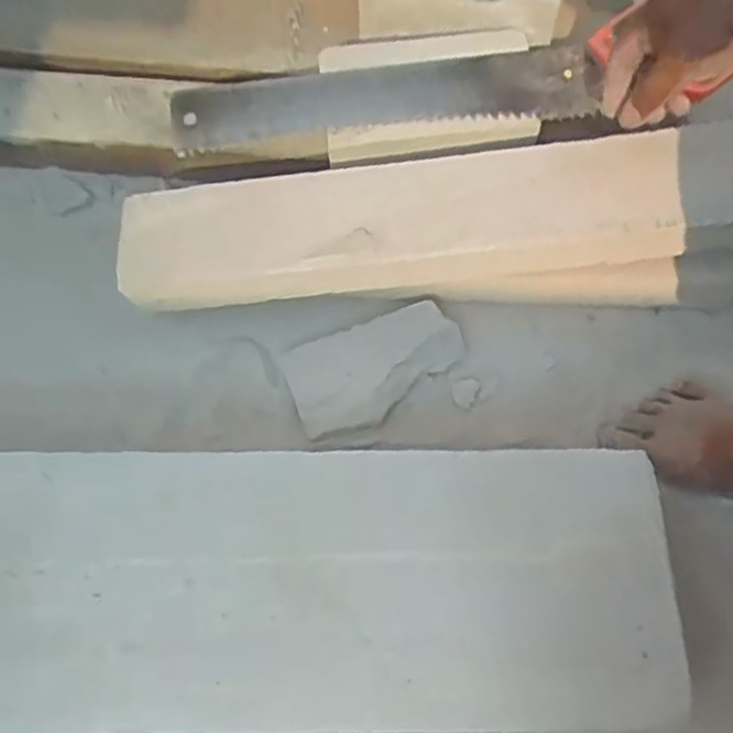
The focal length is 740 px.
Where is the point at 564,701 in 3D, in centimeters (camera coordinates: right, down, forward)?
(13.5, 22.8, 50.7)

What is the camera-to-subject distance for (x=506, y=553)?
1.790 feet

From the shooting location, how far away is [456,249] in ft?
2.07

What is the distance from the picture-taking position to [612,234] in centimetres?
63.9

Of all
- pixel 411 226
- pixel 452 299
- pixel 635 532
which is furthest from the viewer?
pixel 452 299

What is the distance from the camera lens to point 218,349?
2.397 ft

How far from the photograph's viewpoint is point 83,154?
0.82 m

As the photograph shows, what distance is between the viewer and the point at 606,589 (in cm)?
53.8

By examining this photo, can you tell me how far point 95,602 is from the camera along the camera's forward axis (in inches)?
21.08

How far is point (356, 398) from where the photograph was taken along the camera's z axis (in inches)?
26.54

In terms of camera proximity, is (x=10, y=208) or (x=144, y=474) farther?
(x=10, y=208)

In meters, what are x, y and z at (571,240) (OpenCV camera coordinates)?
(0.176, -0.108, 0.638)

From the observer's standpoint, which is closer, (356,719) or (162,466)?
(356,719)

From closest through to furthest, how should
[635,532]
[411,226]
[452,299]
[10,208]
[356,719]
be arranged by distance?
1. [356,719]
2. [635,532]
3. [411,226]
4. [452,299]
5. [10,208]

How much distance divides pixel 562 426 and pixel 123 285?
1.384 feet

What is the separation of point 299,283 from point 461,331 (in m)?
0.16

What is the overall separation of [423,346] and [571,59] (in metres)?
0.31

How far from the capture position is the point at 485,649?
1.706 ft

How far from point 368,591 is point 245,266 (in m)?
0.29

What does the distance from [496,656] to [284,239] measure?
1.215 feet

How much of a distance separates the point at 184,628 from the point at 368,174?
41.2 cm

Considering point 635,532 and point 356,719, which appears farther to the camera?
point 635,532

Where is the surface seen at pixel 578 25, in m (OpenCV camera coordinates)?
(0.252, -0.404, 0.884)
